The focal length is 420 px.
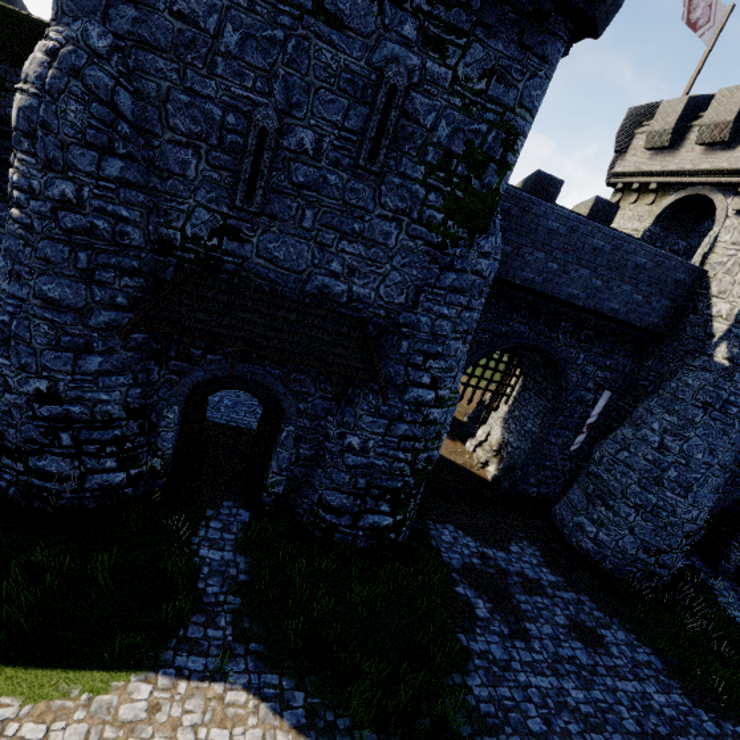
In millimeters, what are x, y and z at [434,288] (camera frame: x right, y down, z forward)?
(1630, -2092, 11005)

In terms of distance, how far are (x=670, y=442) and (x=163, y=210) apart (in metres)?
17.1

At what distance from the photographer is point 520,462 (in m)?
18.9

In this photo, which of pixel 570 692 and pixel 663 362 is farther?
pixel 663 362

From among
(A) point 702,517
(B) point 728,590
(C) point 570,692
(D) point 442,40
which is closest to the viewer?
(D) point 442,40

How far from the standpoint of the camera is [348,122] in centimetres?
919

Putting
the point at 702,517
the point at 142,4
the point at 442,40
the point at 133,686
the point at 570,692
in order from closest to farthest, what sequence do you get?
1. the point at 133,686
2. the point at 142,4
3. the point at 442,40
4. the point at 570,692
5. the point at 702,517

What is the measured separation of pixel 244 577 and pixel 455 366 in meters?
7.70

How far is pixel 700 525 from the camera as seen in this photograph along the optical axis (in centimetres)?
1576

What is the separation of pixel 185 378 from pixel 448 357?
22.8 feet

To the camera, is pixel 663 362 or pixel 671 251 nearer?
pixel 663 362

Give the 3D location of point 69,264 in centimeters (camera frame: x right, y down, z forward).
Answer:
(-619, -216, 856)

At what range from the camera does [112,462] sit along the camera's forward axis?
10366 mm

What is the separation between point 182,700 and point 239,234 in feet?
30.3

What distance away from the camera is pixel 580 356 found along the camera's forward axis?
55.0ft

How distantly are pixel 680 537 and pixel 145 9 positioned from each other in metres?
21.2

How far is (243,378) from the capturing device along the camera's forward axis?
12111 mm

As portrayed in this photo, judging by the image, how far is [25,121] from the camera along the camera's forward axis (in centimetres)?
775

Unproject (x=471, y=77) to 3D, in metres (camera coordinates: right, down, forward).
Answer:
(2.17, -6.31, 9.32)

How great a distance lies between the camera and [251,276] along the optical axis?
10.1 metres

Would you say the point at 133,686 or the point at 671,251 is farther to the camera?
the point at 671,251

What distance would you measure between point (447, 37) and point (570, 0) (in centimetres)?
249

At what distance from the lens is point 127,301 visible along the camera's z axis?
940 centimetres
